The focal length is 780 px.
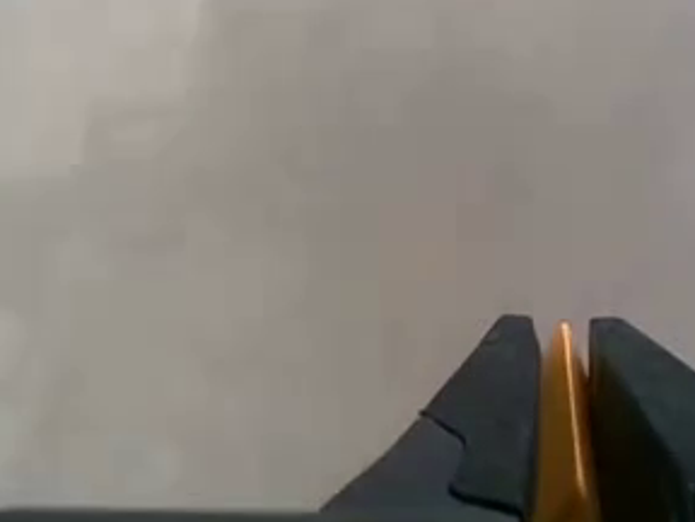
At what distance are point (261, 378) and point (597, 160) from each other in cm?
9.6

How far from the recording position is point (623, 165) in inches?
7.24

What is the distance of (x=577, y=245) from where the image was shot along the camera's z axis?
0.619 ft

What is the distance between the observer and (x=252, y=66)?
0.17 m

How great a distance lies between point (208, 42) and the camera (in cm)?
16.9

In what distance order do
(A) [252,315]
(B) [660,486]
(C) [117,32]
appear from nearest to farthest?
1. (B) [660,486]
2. (C) [117,32]
3. (A) [252,315]

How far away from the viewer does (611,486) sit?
8.0 cm

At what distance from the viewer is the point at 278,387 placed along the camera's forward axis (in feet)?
0.63

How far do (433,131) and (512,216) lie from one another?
2.9 centimetres

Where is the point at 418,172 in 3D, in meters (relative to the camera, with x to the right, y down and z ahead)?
(0.017, -0.020, 0.180)

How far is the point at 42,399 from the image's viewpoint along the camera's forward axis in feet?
0.62

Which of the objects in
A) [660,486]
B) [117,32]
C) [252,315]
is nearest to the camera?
[660,486]

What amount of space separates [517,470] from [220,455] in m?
0.14

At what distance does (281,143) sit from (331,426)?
0.07 meters

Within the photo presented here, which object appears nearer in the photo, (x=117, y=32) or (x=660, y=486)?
(x=660, y=486)

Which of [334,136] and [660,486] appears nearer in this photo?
[660,486]

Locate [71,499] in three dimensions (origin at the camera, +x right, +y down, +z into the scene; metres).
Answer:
(-0.063, 0.055, 0.196)

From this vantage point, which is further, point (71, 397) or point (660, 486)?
point (71, 397)

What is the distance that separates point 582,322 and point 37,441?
13.2 centimetres

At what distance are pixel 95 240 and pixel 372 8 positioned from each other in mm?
79

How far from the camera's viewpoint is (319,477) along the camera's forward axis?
0.658ft

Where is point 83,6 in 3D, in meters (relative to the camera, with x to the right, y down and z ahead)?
(-0.053, -0.052, 0.165)

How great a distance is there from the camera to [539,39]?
17.4 cm
